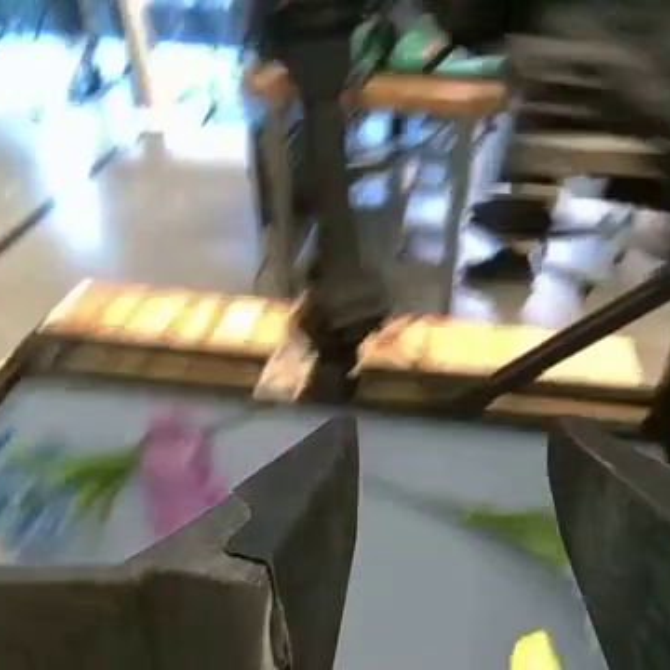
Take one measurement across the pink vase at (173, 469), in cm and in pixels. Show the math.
Physical span: about 6.0 cm
Endpoints: (143, 481), (213, 455)
Span in pixels = sqrt((213 - 143)^2 + (481 - 455)^2) = 75 px
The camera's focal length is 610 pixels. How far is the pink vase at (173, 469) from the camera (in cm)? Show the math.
Depth = focal length * physical span / span in pixels = 610 * 6.0 / 75 = 48.8 cm
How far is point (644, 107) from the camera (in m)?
0.172
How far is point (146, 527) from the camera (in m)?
0.547
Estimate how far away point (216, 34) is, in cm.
385.1
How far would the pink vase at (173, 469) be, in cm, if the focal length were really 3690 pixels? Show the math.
Depth = focal length * physical span / span in pixels = 3690 * 6.0 / 75 = 295.2 cm
